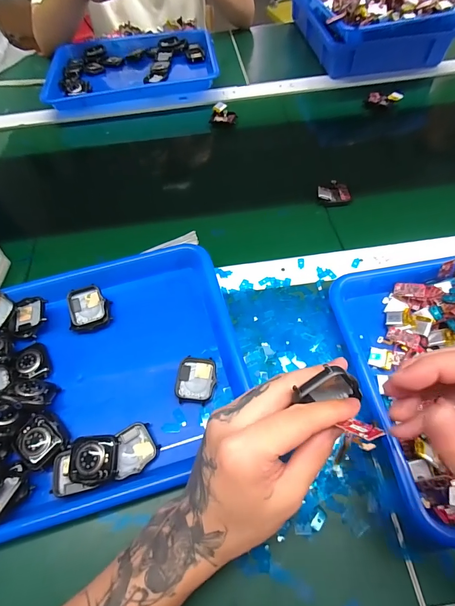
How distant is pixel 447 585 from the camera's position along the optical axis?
0.809ft

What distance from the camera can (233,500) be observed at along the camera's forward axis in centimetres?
17.8

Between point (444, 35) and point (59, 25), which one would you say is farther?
point (59, 25)

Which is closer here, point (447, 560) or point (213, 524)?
point (213, 524)

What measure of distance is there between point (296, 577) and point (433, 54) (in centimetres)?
83.1

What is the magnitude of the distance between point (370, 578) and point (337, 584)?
1.06 inches

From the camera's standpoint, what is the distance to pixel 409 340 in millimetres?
333

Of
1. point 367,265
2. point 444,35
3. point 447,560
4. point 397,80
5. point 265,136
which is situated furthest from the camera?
point 265,136

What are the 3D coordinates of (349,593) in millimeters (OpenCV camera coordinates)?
(93, 223, 251)

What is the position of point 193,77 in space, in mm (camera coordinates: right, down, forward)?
(-66, -442, 639)

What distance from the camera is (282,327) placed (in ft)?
1.193

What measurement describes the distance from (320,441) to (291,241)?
932 mm

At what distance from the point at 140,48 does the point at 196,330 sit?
672mm

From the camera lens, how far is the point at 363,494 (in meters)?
0.284

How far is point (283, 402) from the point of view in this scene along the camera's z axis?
200mm

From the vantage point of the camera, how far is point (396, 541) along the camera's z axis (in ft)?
0.872

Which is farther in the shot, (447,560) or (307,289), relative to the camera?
(307,289)

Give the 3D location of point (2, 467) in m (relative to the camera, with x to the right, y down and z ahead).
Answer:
(-0.201, 0.147, 0.291)

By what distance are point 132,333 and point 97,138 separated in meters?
0.414

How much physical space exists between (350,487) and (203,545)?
154 mm

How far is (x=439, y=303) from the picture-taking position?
34.5 cm

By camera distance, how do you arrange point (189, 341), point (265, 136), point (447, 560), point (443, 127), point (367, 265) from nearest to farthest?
point (447, 560), point (189, 341), point (367, 265), point (265, 136), point (443, 127)

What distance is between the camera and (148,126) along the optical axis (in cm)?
59.7
